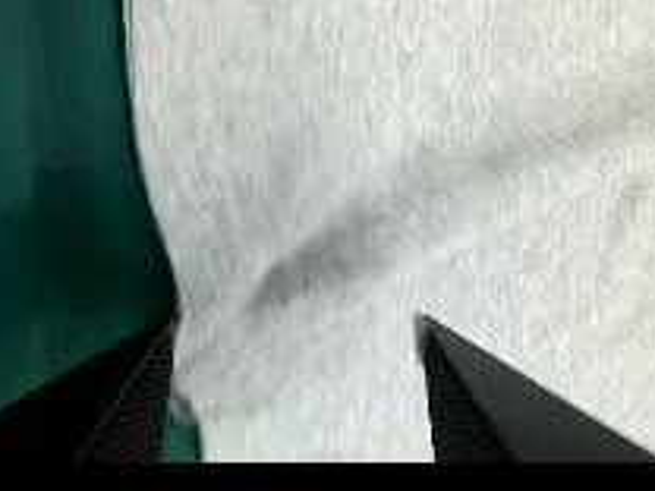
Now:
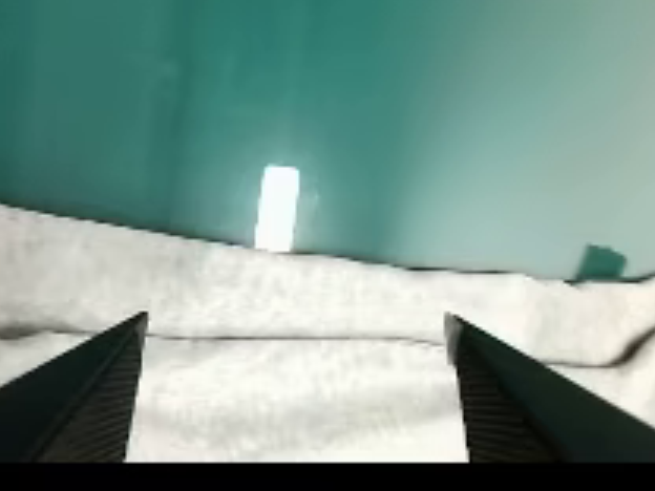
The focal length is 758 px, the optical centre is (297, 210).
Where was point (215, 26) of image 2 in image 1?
out of view
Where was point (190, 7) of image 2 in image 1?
out of view
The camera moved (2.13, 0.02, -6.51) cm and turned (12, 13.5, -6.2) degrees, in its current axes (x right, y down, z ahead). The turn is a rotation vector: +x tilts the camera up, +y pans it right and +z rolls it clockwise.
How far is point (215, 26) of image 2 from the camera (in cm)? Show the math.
Same point in image 1: out of view, so can't triangulate
Depth ≈ 28.6 cm
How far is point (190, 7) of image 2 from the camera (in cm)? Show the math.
Same point in image 1: out of view, so can't triangulate
Depth ≈ 28.0 cm
